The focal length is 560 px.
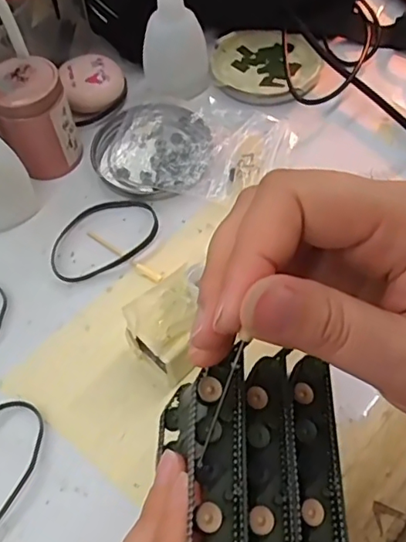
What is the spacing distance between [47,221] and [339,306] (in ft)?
0.814

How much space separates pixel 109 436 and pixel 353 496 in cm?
12.1

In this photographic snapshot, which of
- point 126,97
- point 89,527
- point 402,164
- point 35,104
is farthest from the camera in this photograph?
point 126,97

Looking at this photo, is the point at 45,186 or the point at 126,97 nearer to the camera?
the point at 45,186

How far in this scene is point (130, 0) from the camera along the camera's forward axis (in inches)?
17.29

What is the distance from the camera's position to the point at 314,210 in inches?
6.09

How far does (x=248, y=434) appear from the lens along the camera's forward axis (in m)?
0.180

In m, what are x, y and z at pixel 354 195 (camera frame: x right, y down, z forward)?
(0.042, -0.021, 0.154)

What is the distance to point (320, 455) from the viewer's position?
18.5 centimetres

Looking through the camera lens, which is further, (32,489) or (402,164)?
(402,164)

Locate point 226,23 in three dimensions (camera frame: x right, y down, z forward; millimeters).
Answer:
(18, -188, 425)

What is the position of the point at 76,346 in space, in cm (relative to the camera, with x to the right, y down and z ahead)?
(-6.9, 4.2, 31.1)

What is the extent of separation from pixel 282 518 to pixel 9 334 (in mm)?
201

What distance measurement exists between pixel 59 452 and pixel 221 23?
32.5cm

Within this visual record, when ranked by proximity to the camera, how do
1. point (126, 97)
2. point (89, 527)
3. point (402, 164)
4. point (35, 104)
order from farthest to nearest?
point (126, 97) > point (402, 164) > point (35, 104) > point (89, 527)

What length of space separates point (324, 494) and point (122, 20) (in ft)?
1.285

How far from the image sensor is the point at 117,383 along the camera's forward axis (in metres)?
0.297

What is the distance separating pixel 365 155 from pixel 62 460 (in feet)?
0.854

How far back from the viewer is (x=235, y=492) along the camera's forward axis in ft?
0.553

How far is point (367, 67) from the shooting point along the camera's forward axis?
41.3cm

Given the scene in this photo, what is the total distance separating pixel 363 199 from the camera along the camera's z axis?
155mm

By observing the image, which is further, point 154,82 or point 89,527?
point 154,82

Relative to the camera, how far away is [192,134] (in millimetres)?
381
